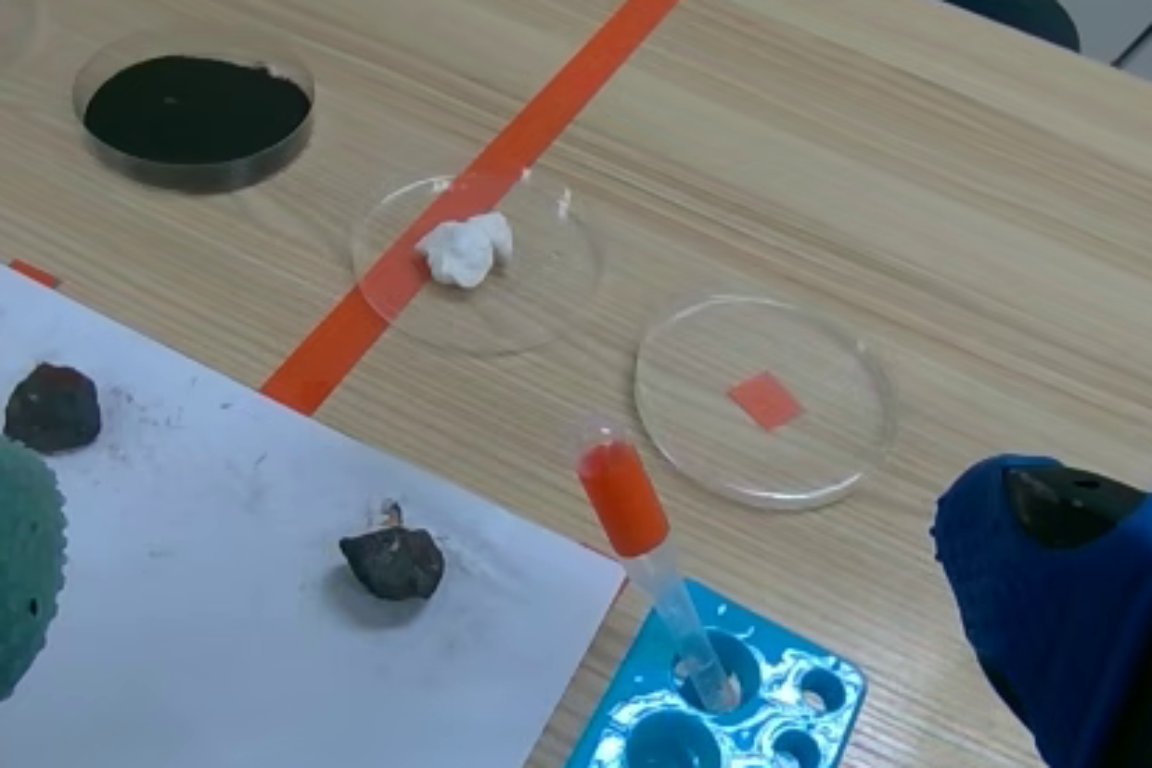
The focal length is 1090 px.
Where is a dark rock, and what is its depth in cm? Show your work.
Pixel: (51, 407)
Endpoints: (52, 365), (52, 452)
Apparent span = 452 − 365 = 87 px
Actual span ≈ 2.6 cm
Distance from the camera = focal length × actual span / apparent span = 1090 × 2.6 / 87 = 32.6 cm
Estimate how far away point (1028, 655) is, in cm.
10.2
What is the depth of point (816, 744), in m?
0.23
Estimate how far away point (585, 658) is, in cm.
31.4
